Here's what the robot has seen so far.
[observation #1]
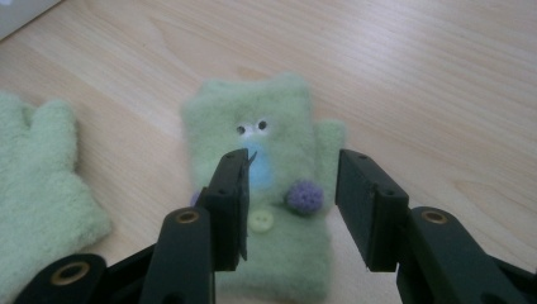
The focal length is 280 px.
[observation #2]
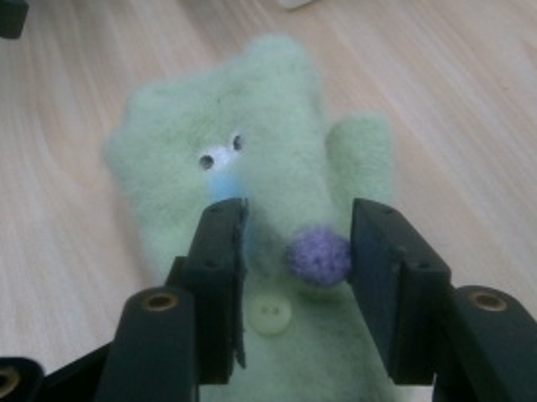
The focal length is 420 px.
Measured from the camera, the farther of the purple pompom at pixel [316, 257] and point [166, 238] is point [166, 238].
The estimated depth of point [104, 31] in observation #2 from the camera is 21.3 cm.
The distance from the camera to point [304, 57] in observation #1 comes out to 18.8 cm.
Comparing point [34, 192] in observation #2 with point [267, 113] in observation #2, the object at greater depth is point [34, 192] in observation #2.
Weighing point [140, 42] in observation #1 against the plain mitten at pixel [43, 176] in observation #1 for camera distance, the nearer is the plain mitten at pixel [43, 176] in observation #1.
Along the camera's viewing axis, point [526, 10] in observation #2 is 19.7 cm out.
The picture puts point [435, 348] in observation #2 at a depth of 7.3 cm.
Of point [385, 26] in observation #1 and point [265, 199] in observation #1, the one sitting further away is point [385, 26] in observation #1.
